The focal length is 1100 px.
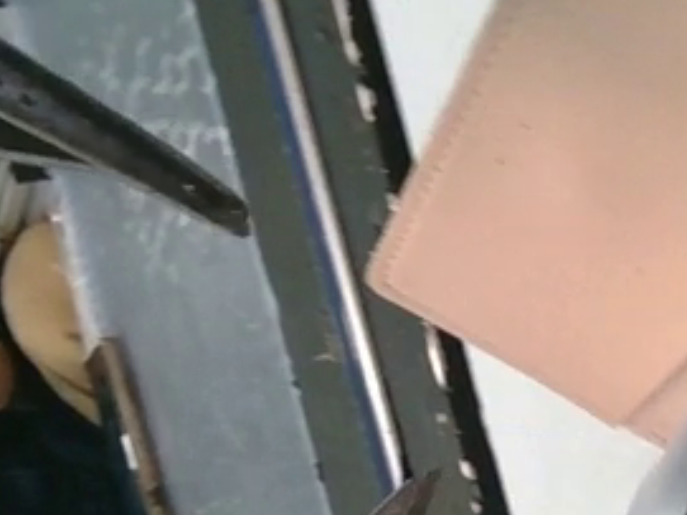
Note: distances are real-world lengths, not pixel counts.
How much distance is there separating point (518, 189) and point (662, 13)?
0.04 meters

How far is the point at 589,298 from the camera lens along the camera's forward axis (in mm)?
186

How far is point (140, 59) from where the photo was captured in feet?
1.75

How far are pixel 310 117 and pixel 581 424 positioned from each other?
159 millimetres

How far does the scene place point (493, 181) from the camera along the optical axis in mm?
180

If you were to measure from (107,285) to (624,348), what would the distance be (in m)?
0.56

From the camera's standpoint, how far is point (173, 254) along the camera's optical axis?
1.817 ft

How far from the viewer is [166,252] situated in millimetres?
566

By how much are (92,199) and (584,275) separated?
0.55 meters

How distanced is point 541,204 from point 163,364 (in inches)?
18.49

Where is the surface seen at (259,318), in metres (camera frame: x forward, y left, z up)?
(0.451, 0.031, -0.025)

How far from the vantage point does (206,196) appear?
15.5 cm

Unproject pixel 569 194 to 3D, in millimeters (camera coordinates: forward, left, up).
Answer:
(174, -36, 10)

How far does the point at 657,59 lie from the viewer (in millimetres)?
152

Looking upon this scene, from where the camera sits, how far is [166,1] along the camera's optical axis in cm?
48.4

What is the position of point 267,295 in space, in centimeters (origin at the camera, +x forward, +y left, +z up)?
(43.7, 2.7, -1.5)

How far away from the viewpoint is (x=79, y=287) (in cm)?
80.9
